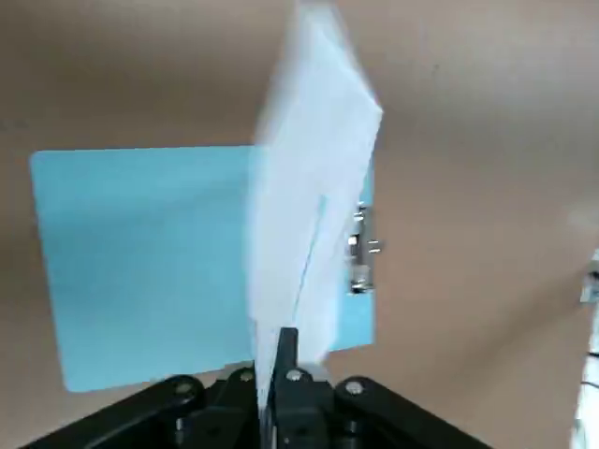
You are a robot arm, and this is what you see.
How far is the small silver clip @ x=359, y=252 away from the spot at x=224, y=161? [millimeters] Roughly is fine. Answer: 167
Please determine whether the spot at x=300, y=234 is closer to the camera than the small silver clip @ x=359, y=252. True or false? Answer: True
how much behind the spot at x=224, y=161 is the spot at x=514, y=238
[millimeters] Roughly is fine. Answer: 103
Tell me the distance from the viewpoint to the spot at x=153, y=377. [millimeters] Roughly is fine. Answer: 349
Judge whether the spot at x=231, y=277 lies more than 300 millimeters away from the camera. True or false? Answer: True
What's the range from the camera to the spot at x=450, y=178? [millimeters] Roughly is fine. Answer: 404
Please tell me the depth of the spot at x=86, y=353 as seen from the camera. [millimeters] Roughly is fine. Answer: 330
